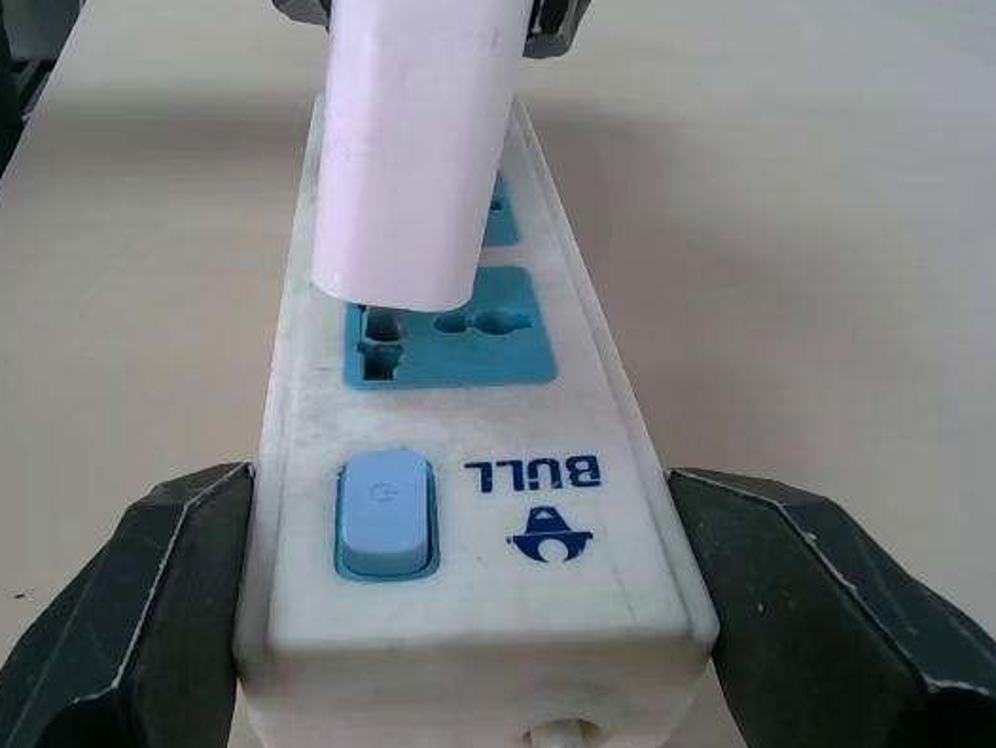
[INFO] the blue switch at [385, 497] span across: 1.1 centimetres.
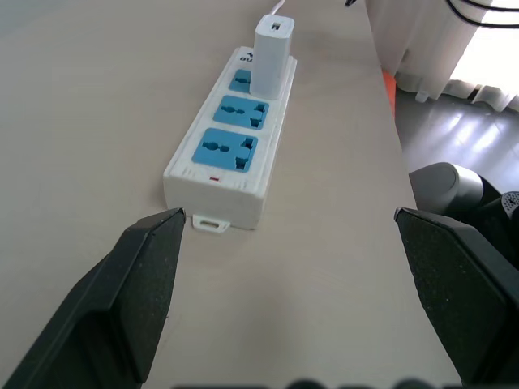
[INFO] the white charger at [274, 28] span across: 2.3 centimetres.
